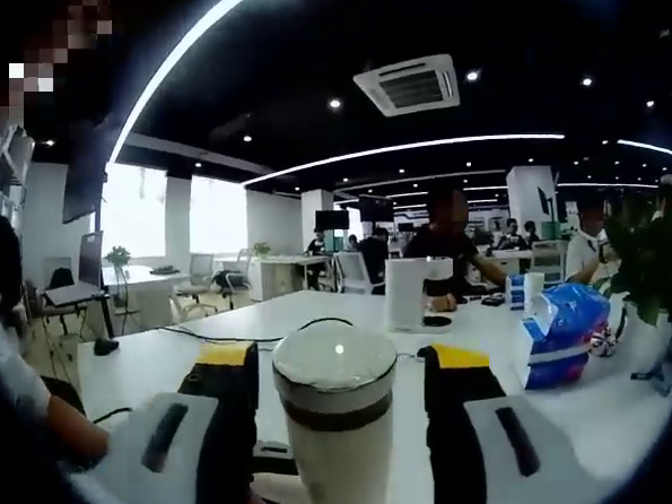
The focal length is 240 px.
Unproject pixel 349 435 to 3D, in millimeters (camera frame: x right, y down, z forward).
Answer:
(6, 83, 84)

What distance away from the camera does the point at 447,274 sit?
0.622m

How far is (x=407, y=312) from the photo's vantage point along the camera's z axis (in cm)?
67.3

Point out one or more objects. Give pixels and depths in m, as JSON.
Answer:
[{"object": "lid", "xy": [336, 372], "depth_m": 0.088}]

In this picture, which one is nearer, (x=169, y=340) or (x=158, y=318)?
(x=169, y=340)

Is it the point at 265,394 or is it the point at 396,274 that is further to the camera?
the point at 396,274

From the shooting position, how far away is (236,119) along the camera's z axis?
3.070 meters

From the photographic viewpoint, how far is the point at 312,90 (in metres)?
2.589

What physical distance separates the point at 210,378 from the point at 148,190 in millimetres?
5346

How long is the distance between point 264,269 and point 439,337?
3.692 metres

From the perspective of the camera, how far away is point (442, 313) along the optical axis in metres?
0.791

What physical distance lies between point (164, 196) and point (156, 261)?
1383 millimetres

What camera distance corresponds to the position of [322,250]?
15.430 ft

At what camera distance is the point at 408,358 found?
489 mm

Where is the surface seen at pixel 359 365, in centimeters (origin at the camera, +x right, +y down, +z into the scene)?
(1.0, 4.8, 9.3)

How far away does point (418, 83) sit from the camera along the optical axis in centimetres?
194.3

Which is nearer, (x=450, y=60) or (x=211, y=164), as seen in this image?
(x=450, y=60)

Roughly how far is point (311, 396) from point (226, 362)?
0.121ft
